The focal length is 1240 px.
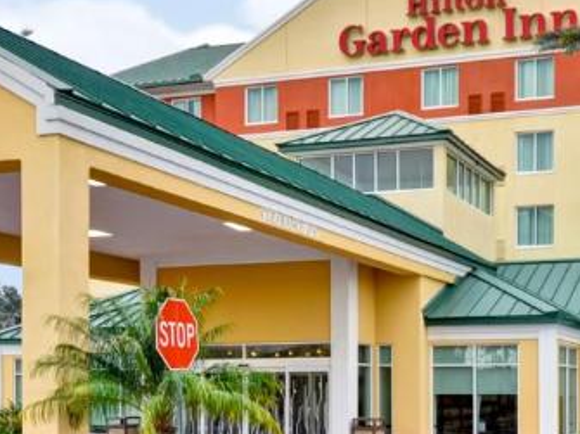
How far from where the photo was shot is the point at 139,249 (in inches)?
1046

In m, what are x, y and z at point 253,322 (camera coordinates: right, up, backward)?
(-0.75, -2.27, -27.20)

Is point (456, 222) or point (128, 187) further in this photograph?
point (456, 222)

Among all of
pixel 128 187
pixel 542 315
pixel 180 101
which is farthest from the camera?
pixel 180 101

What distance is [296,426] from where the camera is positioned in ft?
88.3

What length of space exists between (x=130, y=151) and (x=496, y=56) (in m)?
29.0

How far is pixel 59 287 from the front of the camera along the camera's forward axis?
1455 cm

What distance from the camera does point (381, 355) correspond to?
2757 cm

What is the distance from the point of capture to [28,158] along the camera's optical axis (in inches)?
588

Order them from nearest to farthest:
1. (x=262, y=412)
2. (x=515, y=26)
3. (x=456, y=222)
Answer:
(x=262, y=412)
(x=456, y=222)
(x=515, y=26)

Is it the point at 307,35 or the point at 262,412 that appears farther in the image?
the point at 307,35

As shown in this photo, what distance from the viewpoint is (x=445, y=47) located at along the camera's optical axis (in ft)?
144

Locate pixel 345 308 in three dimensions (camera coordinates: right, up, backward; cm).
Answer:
(117, -191, -2604)

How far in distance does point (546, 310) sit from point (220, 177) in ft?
34.3

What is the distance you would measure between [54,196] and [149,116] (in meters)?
4.41

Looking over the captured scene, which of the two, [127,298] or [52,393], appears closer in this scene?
[52,393]

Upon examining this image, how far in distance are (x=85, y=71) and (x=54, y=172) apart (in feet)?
17.4

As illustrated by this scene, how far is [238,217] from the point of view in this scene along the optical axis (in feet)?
61.1

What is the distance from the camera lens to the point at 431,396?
2726 cm

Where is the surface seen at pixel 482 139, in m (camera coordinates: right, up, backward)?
(6.83, 2.77, -43.62)

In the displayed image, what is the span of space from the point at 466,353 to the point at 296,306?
12.6 feet

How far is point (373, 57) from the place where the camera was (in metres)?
45.2

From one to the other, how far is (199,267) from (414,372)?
5.29 meters
